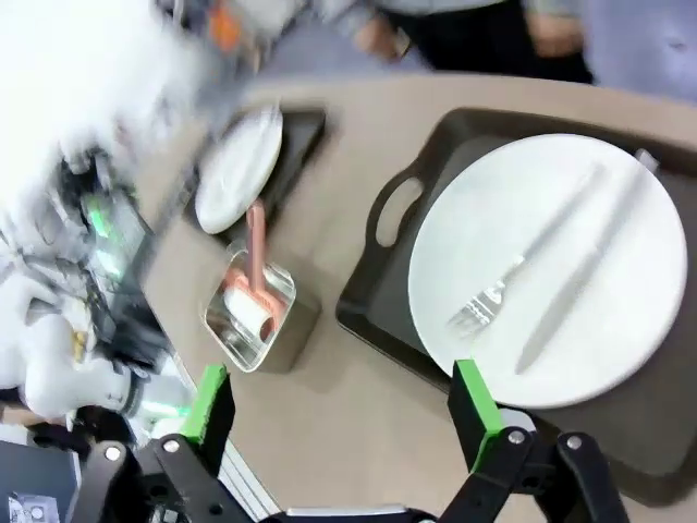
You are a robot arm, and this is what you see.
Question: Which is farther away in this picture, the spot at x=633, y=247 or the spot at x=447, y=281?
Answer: the spot at x=447, y=281

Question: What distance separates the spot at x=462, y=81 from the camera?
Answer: roughly 19.3 in

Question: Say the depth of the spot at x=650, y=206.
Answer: roughly 10.3 in

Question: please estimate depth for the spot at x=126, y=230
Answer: roughly 80.2 in

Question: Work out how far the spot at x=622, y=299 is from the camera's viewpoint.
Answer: roughly 10.1 in

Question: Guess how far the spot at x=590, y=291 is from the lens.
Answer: roughly 11.3 in

